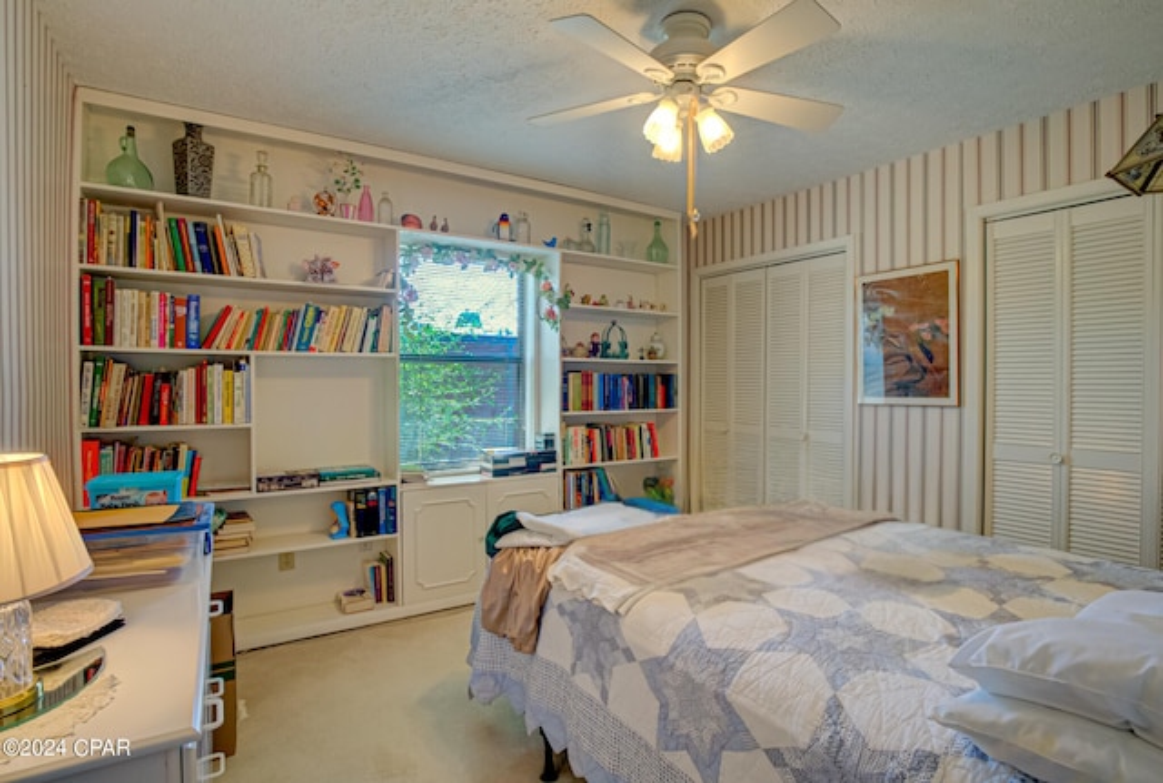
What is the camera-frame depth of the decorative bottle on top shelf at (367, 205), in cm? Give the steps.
Edge pixels: (366, 184), (366, 222)
Real size parallel to the image plane ≈ 20.2 cm
Size in the image = 222 − 184 = 38 px
Focal length ≈ 580 px
Distance = focal length × real size ÷ size in the image = 580 × 20.2 ÷ 38 = 308.3 cm
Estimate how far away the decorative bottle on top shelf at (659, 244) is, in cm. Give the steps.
Edge pixels: (658, 219), (657, 263)
Real size parallel to the image plane ≈ 32.3 cm
Size in the image = √((658 − 657)² + (263 − 219)²) = 44 px
Distance = focal length × real size ÷ size in the image = 580 × 32.3 ÷ 44 = 425.8 cm
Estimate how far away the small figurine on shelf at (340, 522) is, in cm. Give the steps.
Edge pixels: (340, 500), (340, 539)
Real size parallel to the image plane ≈ 20.5 cm
Size in the image = 539 − 500 = 39 px
Distance = focal length × real size ÷ size in the image = 580 × 20.5 ÷ 39 = 304.9 cm
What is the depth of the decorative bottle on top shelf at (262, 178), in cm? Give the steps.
Edge pixels: (260, 150), (260, 207)
Real size parallel to the image plane ≈ 28.3 cm
Size in the image = 207 − 150 = 57 px
Distance = focal length × real size ÷ size in the image = 580 × 28.3 ÷ 57 = 288.0 cm
